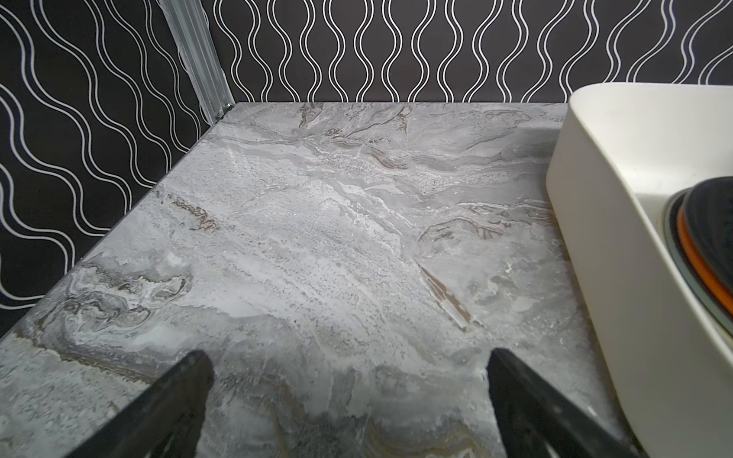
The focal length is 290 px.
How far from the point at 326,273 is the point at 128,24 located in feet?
1.231

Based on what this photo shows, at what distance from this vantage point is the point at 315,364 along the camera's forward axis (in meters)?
0.177

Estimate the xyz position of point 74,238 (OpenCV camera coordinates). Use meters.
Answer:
(-0.282, 0.008, 0.267)

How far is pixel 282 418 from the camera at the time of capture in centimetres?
15.9

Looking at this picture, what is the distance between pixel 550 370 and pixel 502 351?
103mm

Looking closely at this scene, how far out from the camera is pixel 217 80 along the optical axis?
0.444 m

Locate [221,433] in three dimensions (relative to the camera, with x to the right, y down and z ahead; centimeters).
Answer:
(-7.5, 9.8, 15.5)

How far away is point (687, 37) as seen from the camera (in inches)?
14.24

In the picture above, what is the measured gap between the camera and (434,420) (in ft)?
0.517

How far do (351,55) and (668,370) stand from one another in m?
0.435

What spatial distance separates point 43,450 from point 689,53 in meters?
0.691

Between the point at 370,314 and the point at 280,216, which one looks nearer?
the point at 370,314

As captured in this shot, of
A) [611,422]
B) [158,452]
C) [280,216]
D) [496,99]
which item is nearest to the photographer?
[158,452]

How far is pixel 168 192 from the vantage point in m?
0.284

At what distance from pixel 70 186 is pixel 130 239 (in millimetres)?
90

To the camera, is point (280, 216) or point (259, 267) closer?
point (259, 267)

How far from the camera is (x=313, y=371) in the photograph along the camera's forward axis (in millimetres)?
174

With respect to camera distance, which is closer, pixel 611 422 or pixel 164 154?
pixel 611 422

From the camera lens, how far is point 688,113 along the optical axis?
0.776 feet

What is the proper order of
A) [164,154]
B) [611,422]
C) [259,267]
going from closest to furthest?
[611,422], [259,267], [164,154]

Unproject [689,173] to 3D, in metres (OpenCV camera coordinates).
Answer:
(0.284, -0.047, 0.270)

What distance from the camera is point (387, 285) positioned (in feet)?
0.690

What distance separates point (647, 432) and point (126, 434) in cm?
19.2
